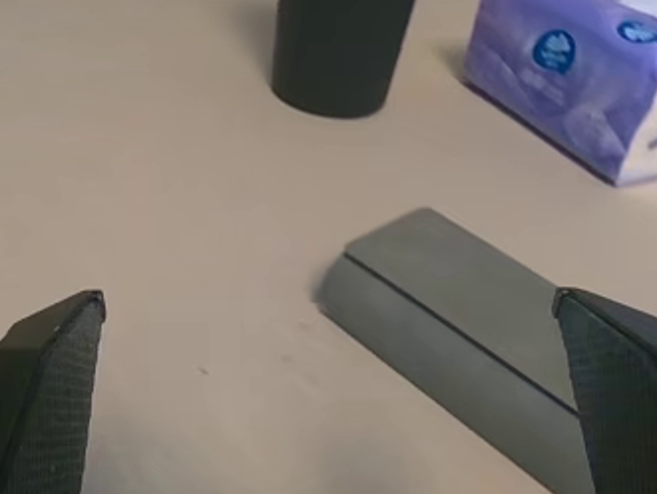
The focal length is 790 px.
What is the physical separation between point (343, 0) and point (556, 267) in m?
0.149

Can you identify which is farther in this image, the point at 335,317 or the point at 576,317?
the point at 335,317

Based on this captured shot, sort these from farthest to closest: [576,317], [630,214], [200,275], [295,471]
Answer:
[630,214], [200,275], [295,471], [576,317]

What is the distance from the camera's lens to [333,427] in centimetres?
23.5

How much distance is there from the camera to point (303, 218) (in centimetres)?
32.2

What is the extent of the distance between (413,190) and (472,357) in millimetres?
127

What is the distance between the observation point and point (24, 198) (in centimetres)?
30.0

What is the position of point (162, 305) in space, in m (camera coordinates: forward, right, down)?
(0.265, -0.057, 0.020)

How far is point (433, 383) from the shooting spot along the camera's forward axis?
0.249 m

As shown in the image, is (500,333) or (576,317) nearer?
(576,317)

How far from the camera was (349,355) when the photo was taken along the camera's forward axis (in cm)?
26.2

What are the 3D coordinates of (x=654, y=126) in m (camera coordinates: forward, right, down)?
(0.367, 0.146, -0.054)

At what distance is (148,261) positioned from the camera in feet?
0.928

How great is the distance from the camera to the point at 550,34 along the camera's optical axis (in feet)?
1.280

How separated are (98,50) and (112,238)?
168 mm

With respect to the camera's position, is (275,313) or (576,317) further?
(275,313)

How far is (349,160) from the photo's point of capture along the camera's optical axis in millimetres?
366

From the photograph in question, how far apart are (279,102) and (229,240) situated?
12.5cm

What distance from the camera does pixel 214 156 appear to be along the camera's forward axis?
1.148 ft

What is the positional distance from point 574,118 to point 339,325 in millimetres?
187

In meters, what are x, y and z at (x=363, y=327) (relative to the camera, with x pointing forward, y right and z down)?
(0.262, 0.011, 0.027)

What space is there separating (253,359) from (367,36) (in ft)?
0.597

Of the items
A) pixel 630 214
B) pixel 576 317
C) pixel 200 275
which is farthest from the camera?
pixel 630 214
